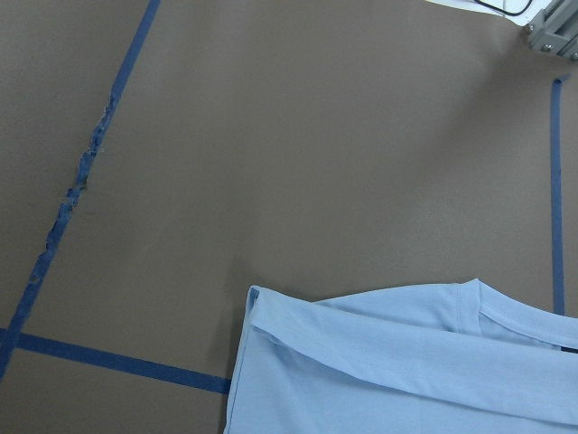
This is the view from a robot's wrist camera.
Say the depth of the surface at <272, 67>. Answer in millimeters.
About 385 mm
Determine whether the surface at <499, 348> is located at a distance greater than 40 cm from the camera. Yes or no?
No
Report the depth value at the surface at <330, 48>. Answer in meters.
About 0.401 m
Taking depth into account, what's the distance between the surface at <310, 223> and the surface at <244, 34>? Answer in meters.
About 0.193 m
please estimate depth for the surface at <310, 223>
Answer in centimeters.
About 34.0 cm
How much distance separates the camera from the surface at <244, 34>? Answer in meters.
About 0.393 m
